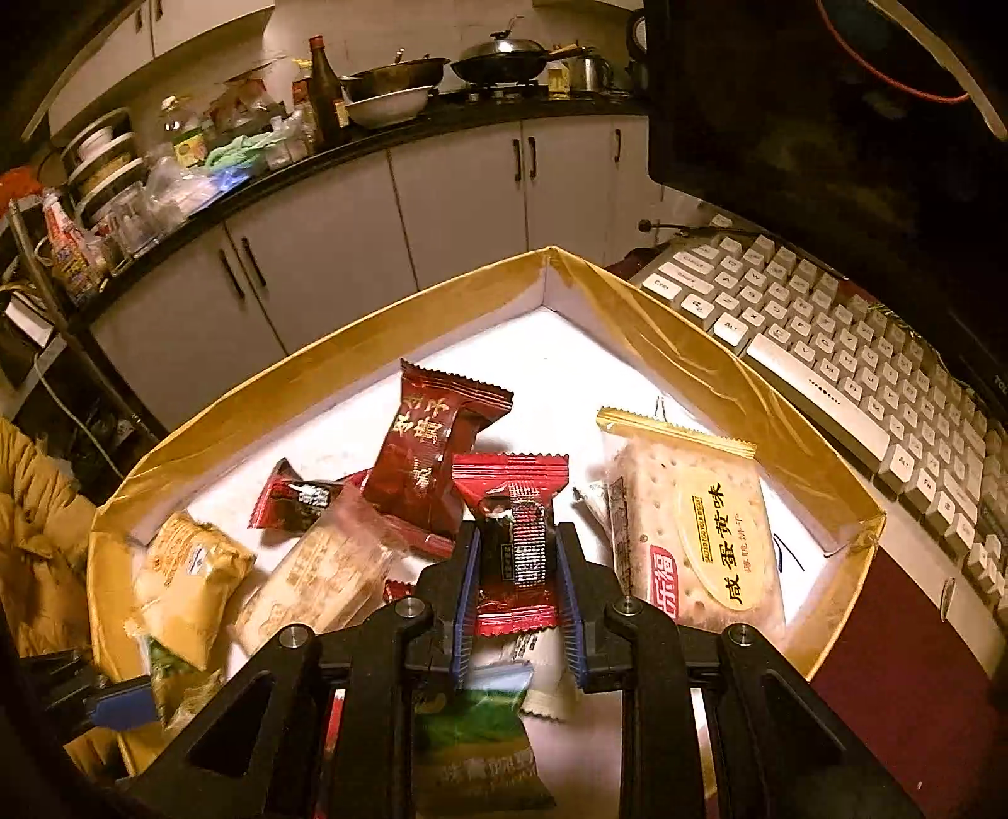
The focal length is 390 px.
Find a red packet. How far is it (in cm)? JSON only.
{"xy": [439, 419], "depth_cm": 14.5}
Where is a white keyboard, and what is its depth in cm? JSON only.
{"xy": [813, 353], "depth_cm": 17.4}
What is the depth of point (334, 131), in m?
0.558
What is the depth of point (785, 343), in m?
0.180
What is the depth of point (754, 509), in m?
0.130
